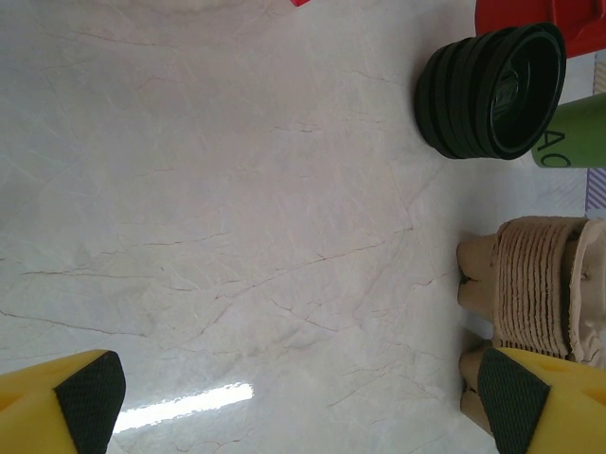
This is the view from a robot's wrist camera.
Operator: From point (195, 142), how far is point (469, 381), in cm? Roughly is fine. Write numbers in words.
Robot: Thirty-three centimetres
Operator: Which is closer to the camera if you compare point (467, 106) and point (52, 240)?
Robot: Point (52, 240)
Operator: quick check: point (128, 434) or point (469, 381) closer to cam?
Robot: Point (128, 434)
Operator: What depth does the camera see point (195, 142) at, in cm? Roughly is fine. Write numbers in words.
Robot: Eighteen centimetres
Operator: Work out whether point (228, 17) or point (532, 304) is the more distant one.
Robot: Point (532, 304)
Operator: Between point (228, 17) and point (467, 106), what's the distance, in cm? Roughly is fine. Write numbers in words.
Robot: Sixteen centimetres
